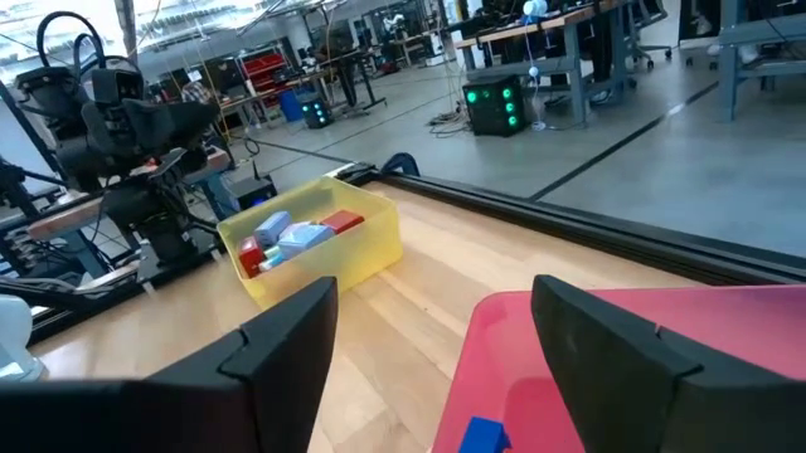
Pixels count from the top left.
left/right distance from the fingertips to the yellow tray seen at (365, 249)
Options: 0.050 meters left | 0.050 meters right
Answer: 0.050 meters left
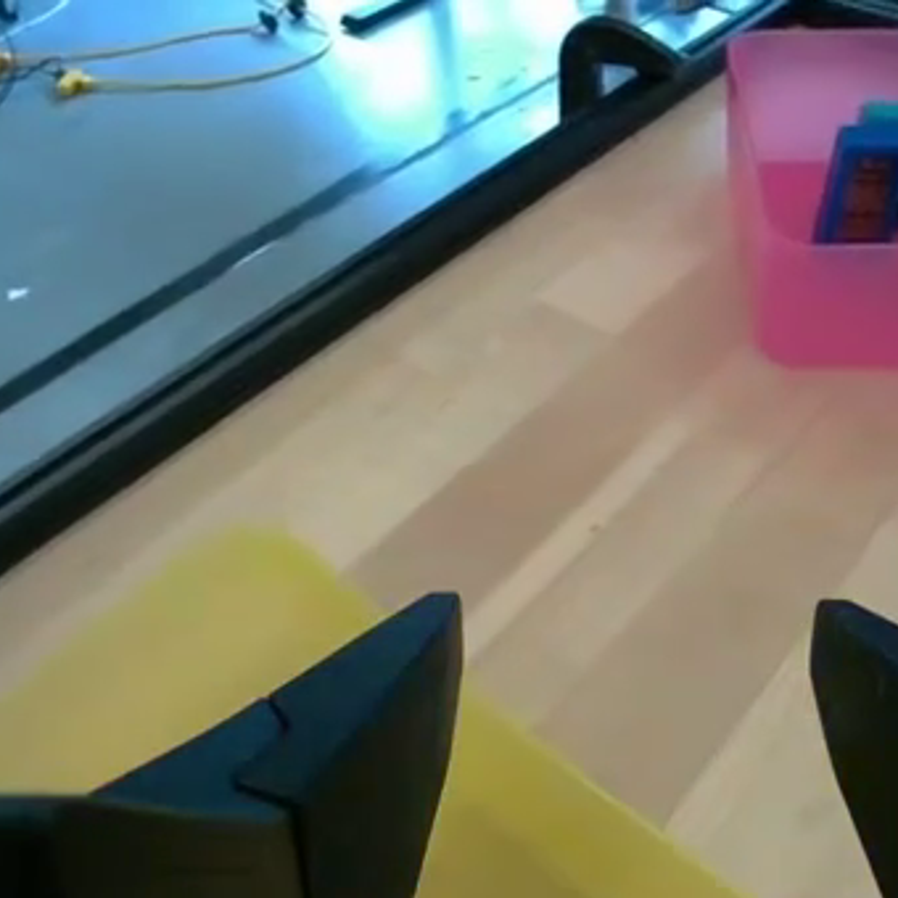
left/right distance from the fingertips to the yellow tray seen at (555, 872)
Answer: 0.010 meters left.
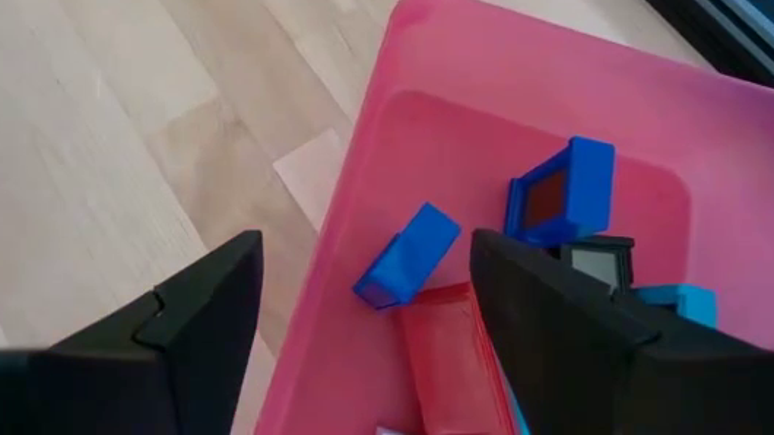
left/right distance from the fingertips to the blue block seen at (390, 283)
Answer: 0.011 meters right.
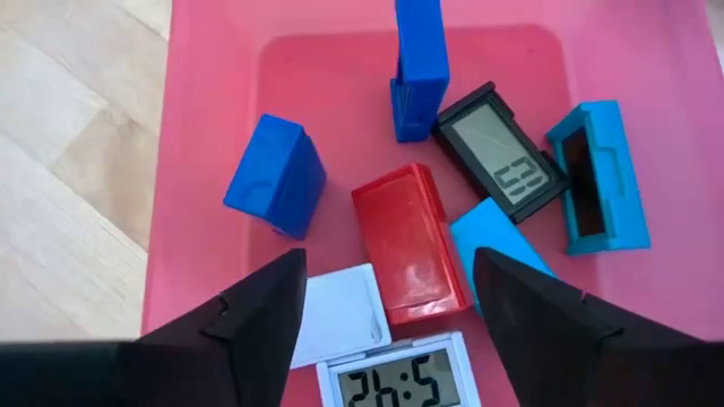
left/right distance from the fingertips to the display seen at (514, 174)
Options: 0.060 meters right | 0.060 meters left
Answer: 0.060 meters right
